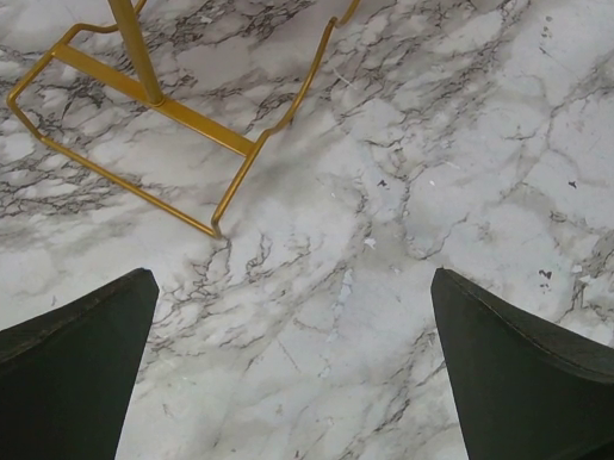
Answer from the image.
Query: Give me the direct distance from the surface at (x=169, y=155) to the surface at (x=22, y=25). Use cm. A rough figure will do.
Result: Approximately 16 cm.
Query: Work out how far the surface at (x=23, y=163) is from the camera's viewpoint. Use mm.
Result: Approximately 333 mm.
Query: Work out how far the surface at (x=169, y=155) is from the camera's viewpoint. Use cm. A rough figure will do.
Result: Approximately 34 cm.
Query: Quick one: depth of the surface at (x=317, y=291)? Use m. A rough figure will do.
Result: Approximately 0.32 m.
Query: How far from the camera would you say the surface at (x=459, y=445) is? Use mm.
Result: Approximately 306 mm.
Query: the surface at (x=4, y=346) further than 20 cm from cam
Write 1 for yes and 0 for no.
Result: 0
